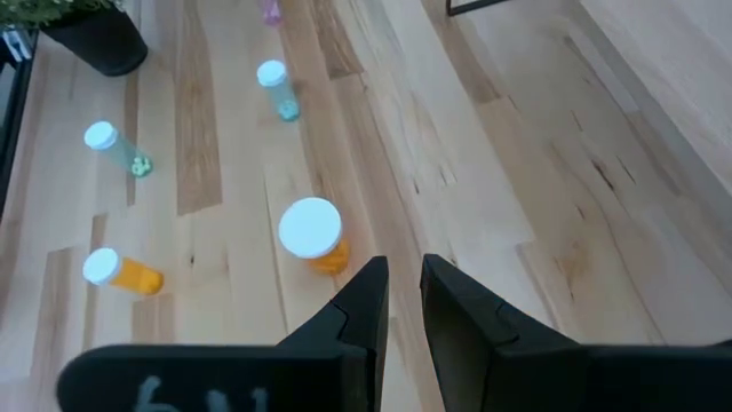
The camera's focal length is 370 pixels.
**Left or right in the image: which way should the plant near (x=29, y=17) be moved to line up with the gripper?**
right

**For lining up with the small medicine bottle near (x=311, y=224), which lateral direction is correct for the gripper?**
left

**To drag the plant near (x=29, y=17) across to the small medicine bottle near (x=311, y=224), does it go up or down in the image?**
down

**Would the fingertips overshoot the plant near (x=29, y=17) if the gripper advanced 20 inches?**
Yes

